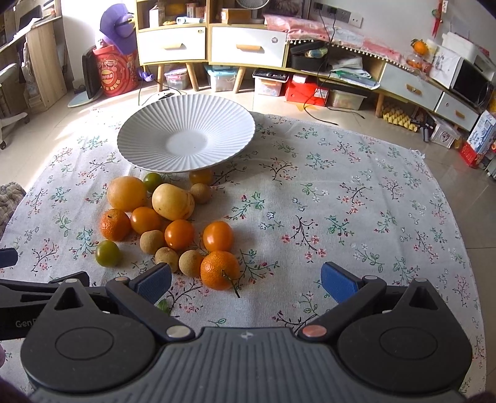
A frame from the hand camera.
The breadth of the pebbly-skinned mandarin is about 35 mm.
The depth of the floral cloth is 292 mm.
The distance from the camera to the pebbly-skinned mandarin is 193 mm.
The red patterned drum appears at a camera distance of 995 mm.
Comparing how far the white ribbed plate and the fruits are from the camera, the nearer is the fruits.
